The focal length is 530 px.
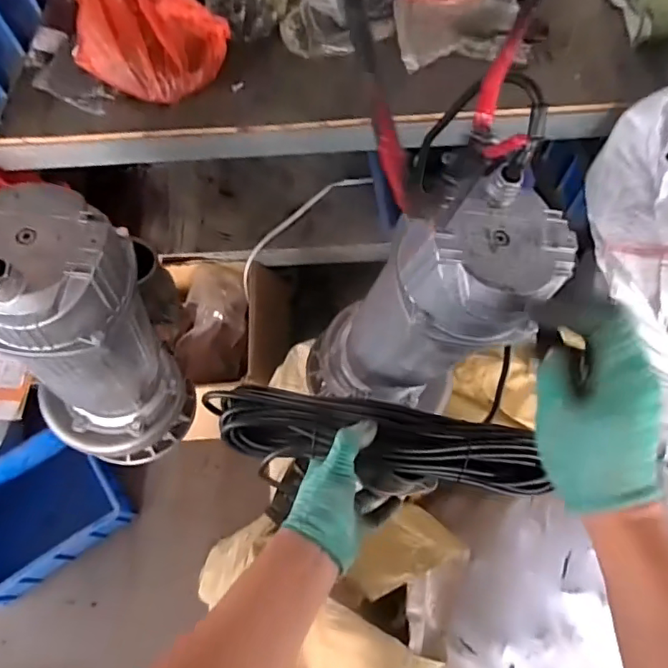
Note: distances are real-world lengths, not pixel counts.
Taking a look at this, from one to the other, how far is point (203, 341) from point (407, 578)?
732mm

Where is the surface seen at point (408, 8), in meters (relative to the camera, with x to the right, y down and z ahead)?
(0.127, -0.555, 0.948)

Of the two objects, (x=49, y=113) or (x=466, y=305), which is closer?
(x=466, y=305)

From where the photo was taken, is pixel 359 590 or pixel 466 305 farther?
pixel 359 590

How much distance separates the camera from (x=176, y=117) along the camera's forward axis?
0.92 meters

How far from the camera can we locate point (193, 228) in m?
1.29

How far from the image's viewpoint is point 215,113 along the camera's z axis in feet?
3.05

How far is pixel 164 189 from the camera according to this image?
4.317 ft

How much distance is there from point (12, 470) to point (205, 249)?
786 millimetres

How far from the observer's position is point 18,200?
41.0 centimetres

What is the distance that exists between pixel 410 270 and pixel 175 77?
65.4cm

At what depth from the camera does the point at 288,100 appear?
0.95 metres

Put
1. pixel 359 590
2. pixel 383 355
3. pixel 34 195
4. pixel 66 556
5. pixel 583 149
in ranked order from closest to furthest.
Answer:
pixel 34 195
pixel 383 355
pixel 359 590
pixel 583 149
pixel 66 556

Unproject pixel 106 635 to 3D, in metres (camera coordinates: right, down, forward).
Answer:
(-0.591, 0.783, 1.337)

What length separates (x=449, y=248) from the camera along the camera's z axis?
0.40m

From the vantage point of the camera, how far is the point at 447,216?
39.5 centimetres

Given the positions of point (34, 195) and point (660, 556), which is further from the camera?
point (34, 195)

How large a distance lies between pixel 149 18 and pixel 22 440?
3.536 feet

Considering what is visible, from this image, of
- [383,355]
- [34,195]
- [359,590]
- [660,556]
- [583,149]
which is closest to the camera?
[660,556]

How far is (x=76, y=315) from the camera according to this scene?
1.324ft

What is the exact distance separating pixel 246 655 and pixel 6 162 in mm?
881

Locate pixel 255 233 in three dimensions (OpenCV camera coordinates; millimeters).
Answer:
(-189, -239, 1300)

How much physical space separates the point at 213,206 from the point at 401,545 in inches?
34.64
